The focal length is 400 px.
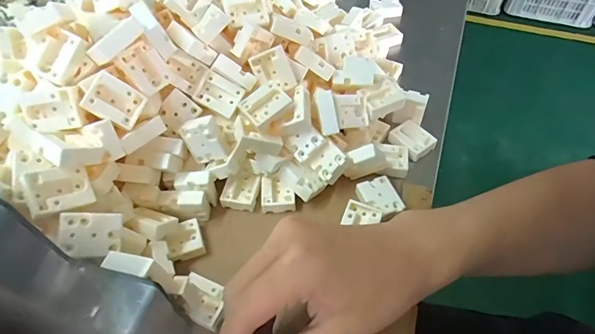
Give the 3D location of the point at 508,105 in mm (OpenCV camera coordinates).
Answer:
(914, -265, 1725)

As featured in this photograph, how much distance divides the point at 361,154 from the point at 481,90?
161.9 cm

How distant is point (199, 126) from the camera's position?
30.6 cm

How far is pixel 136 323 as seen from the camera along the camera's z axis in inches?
8.08

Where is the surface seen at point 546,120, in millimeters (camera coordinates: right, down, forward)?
(1067, -197, 1705)

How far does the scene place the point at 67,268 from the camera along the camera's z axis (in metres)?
0.22

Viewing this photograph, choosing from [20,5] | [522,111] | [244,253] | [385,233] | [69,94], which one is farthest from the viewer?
[522,111]

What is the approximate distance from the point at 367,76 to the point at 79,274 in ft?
0.87

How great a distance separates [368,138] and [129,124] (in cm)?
20.2

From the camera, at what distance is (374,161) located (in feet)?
1.10

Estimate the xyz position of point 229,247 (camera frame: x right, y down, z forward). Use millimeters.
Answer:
(-55, 64, 320)

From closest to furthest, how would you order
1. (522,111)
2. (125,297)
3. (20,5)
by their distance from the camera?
(125,297) < (20,5) < (522,111)

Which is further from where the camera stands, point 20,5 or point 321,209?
point 20,5

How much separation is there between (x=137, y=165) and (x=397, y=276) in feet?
0.67

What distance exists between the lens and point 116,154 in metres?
0.28

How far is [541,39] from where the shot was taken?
1.72 m

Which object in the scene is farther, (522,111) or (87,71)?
(522,111)

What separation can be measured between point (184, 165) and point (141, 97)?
6.8cm

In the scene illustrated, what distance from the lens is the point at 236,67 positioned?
0.32m

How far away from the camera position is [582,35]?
5.728 ft

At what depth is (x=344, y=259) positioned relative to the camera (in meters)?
0.20

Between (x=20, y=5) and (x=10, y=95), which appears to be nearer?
(x=10, y=95)

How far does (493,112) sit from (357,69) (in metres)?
1.61
